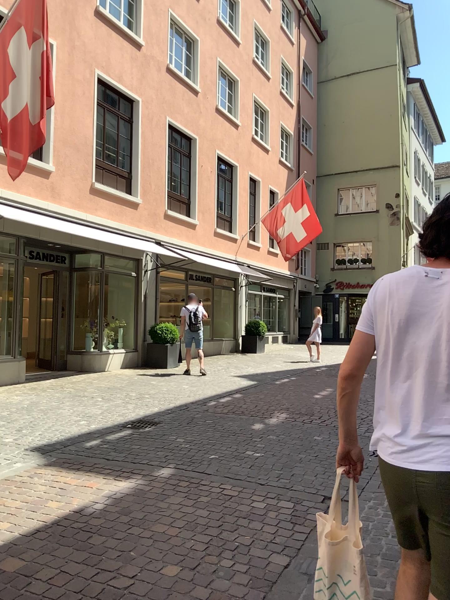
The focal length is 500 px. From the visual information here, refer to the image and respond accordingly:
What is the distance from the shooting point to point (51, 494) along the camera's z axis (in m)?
3.63

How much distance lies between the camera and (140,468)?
4281 millimetres

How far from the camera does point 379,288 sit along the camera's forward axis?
153 cm

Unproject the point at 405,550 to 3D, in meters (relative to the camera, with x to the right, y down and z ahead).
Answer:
(0.56, 0.78, 1.55)

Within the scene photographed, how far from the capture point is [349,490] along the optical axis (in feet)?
5.66

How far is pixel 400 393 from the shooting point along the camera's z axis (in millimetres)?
1447

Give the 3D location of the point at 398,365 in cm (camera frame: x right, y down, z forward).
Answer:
(50, 20, 146)

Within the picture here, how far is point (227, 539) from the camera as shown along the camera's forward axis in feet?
10.0

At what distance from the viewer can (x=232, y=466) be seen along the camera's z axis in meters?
4.41

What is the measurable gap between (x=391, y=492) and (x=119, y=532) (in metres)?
2.17

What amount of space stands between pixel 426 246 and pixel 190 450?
3.83 m

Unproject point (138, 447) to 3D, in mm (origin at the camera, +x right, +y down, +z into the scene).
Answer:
(-862, 1469, 4918)

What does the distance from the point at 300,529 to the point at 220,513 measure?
21.6 inches

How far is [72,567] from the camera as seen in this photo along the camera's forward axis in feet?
8.71

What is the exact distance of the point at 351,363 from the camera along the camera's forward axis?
1.57m
